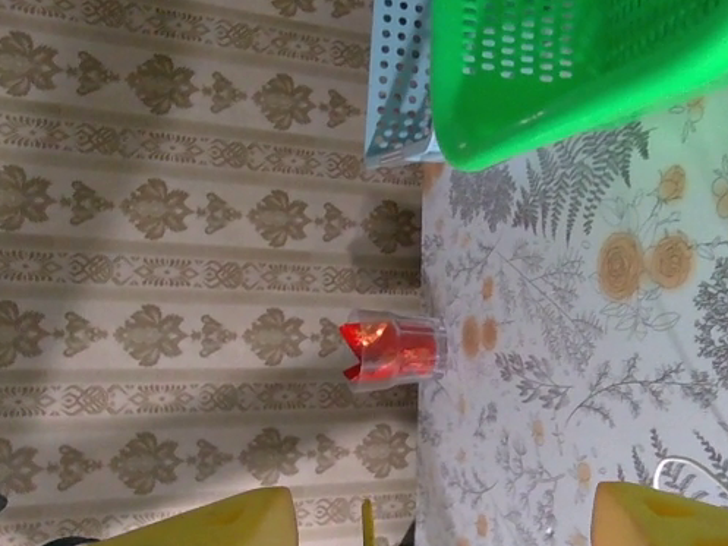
Query: Alignment to the green basket at (558,40), two components please: lateral and vertical.
Result: Right by 7.5 centimetres / up by 6.6 centimetres
Query: Tool tip moves 73 centimetres along its heading. Still short of the green basket at (558,40) afterwards?
Result: No
